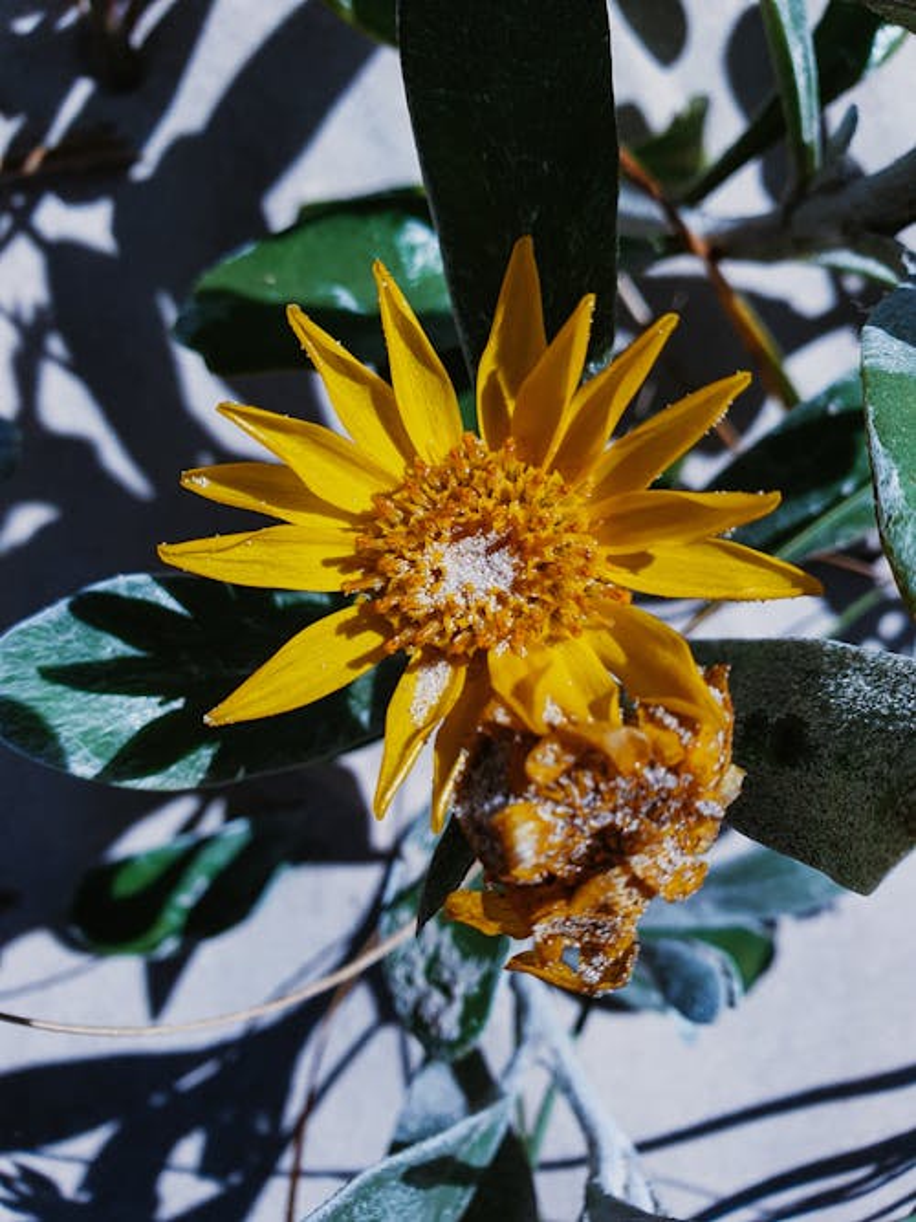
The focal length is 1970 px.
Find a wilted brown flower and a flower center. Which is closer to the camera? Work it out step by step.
Wilted brown flower: at (592, 829), depth ≈ 16.2 cm
Flower center: at (480, 554), depth ≈ 18.6 cm
Comparison: 16.2 < 18.6
Answer: wilted brown flower
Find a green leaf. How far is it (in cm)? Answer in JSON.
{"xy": [321, 283], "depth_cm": 22.7}
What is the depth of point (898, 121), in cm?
27.2
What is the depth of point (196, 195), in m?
0.258
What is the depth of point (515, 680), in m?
0.178
